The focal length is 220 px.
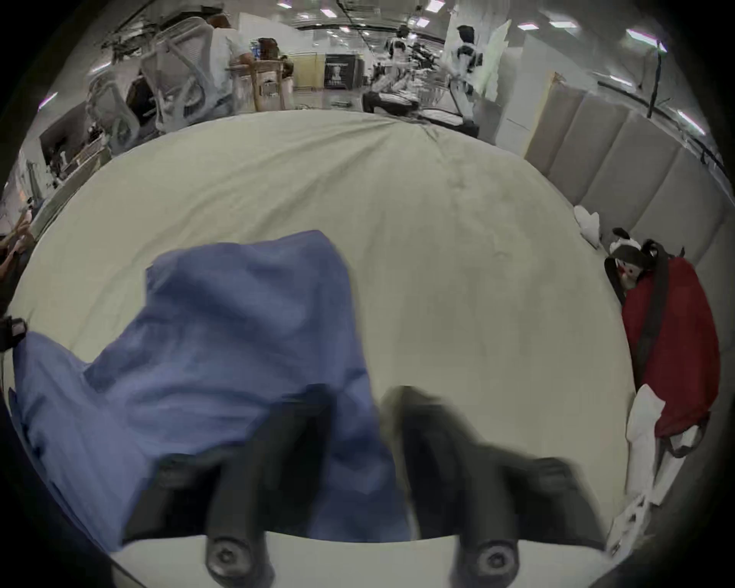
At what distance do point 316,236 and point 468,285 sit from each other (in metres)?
0.124

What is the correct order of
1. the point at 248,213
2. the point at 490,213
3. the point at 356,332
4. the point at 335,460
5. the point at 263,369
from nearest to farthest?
the point at 335,460 → the point at 263,369 → the point at 356,332 → the point at 248,213 → the point at 490,213

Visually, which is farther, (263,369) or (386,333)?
(386,333)

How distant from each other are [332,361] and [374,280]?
0.064m

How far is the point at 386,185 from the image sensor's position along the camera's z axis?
0.229 metres

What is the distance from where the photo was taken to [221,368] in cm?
9.7

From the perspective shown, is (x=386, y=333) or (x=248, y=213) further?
(x=248, y=213)

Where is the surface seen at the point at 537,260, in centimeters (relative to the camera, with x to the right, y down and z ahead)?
(19.2, -3.8, 19.6)

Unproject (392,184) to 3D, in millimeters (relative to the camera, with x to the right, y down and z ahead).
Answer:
(30, -128, 233)

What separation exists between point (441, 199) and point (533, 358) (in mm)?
191

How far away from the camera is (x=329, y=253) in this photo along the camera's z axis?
15.1 cm

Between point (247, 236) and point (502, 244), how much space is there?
24.7 centimetres

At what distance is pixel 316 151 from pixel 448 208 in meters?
0.210

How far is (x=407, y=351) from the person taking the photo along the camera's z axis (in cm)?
12.5

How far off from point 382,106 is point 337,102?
4.148 ft

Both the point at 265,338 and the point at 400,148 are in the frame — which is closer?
the point at 265,338

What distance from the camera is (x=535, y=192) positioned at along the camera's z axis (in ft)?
1.084

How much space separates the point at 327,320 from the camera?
0.124 metres

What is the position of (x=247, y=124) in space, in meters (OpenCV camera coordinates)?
(-0.306, -0.435, 0.389)

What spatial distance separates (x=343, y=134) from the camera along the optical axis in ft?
1.097

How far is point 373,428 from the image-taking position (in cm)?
9.1

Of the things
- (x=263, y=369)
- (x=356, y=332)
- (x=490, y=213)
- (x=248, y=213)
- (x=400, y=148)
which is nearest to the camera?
(x=263, y=369)

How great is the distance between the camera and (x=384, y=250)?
0.552 ft
